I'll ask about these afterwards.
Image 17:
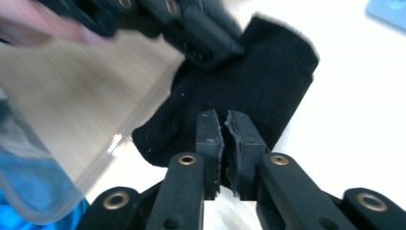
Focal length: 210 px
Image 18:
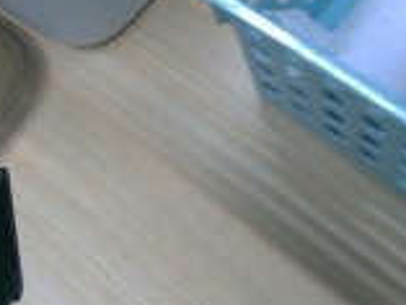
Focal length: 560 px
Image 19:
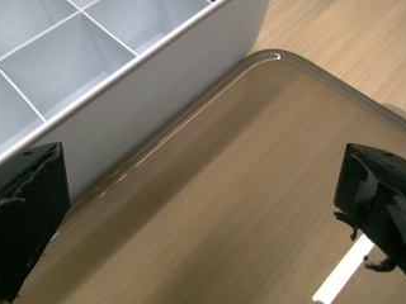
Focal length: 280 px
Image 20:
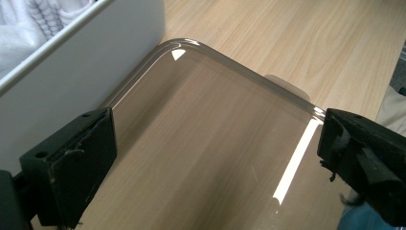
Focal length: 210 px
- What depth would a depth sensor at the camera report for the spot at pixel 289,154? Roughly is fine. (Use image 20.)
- Somewhere near 6 inches.
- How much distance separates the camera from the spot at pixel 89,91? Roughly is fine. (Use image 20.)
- The depth is 6 inches.
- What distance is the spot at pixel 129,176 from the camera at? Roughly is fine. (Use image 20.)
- Depth: 6 inches.
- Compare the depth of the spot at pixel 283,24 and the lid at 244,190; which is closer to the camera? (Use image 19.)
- The lid at 244,190 is in front.
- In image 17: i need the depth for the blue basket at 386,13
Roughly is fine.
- Depth: 5 inches.
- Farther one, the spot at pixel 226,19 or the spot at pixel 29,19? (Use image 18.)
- I think the spot at pixel 29,19.
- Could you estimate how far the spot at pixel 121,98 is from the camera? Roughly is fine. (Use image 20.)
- That's 7 inches.
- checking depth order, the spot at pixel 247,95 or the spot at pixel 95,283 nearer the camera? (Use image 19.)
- The closer one is the spot at pixel 95,283.
